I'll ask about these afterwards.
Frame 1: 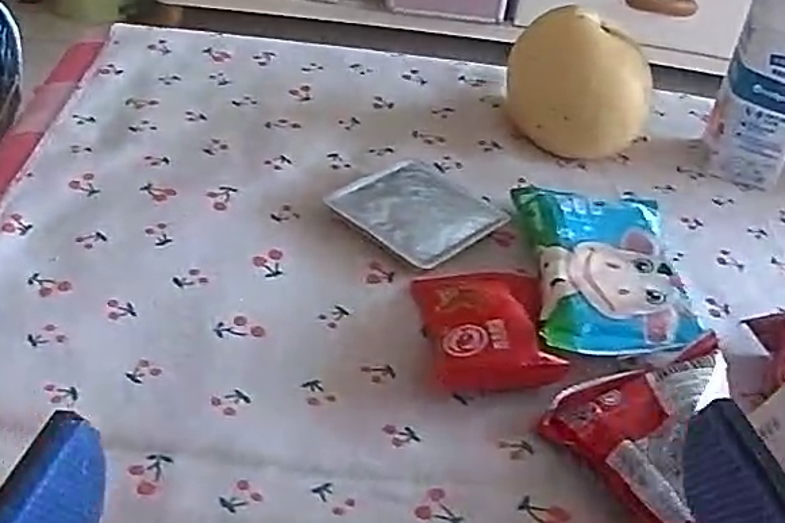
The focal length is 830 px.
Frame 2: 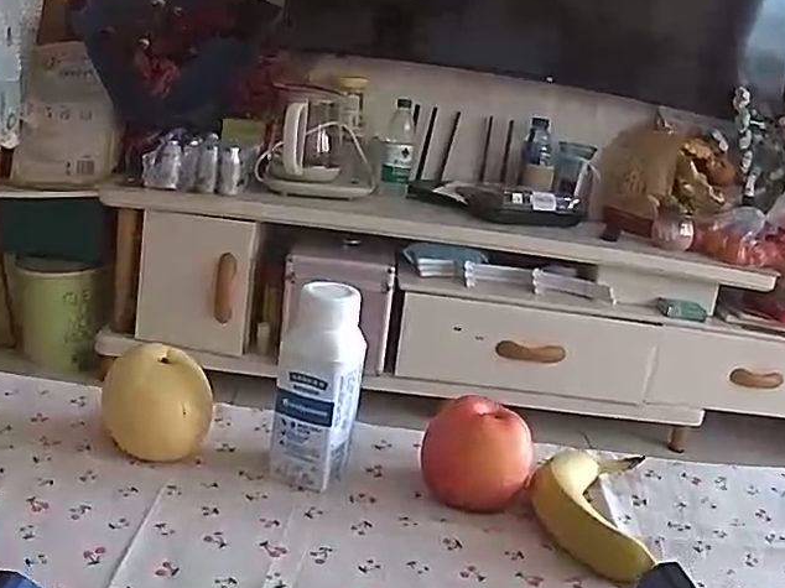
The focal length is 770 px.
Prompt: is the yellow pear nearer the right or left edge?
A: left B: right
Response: A

